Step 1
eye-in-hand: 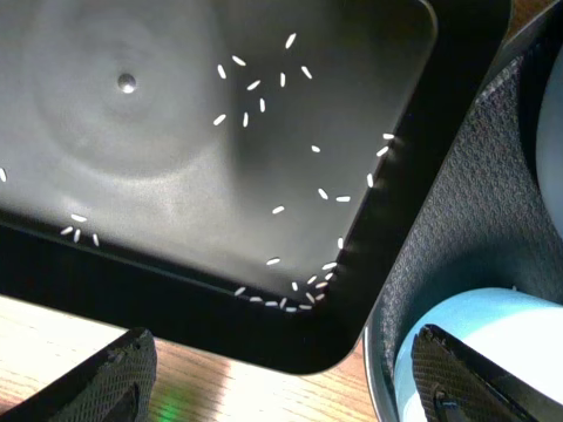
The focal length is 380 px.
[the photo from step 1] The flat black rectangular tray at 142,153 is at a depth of 20.3 centimeters.
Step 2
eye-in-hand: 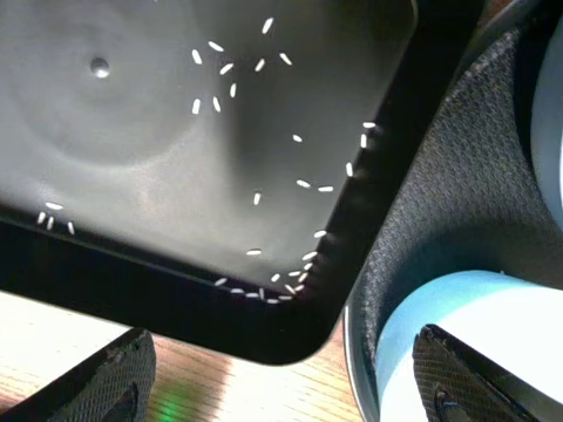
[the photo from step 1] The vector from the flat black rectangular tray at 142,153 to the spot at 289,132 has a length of 7.9 centimeters.
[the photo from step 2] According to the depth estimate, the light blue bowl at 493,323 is 16.0 centimeters from the camera.
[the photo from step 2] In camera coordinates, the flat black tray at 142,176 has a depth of 19.0 centimeters.
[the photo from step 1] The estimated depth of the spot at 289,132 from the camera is 20.6 centimeters.
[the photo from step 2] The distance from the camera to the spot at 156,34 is 17.2 centimeters.
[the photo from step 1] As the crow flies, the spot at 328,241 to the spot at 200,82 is 11.3 centimeters.
